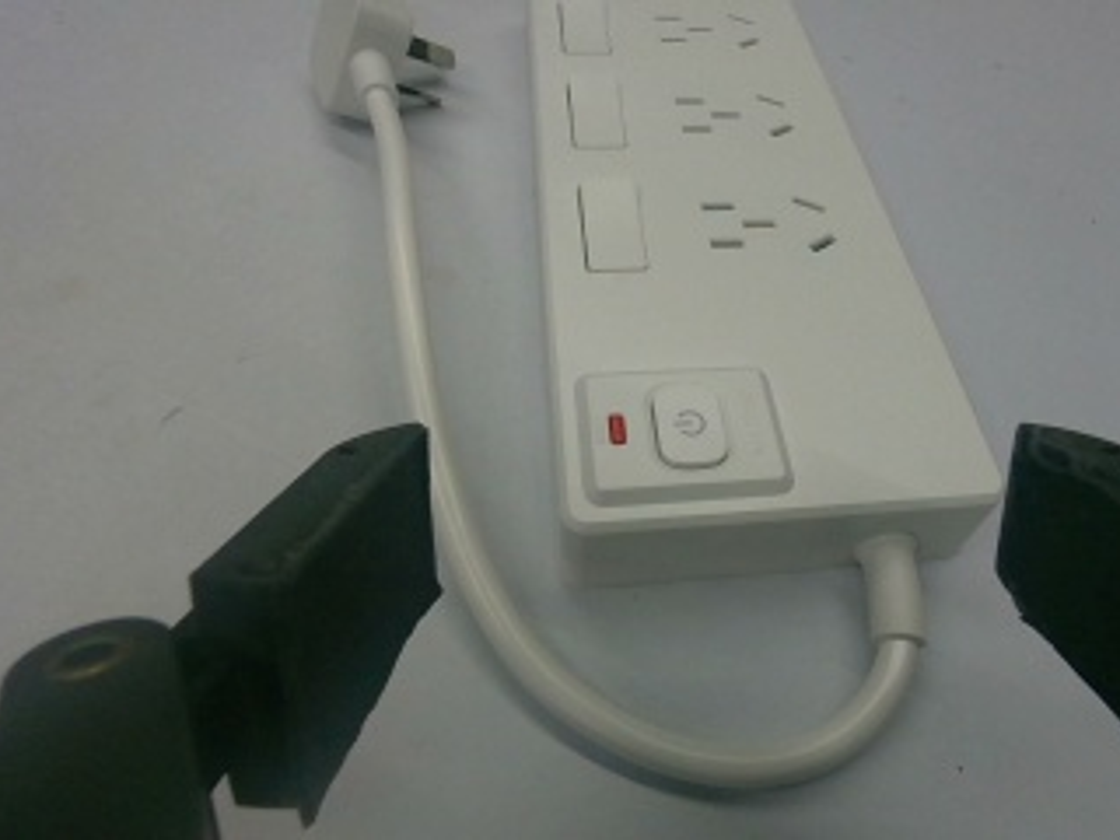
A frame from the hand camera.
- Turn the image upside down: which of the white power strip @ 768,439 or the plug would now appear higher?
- the white power strip
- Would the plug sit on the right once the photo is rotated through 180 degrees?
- yes
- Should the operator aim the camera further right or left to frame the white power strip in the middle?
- right
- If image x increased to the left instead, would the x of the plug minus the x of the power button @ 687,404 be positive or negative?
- positive
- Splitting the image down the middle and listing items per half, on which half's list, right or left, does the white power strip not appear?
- left
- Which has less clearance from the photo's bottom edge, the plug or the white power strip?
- the white power strip
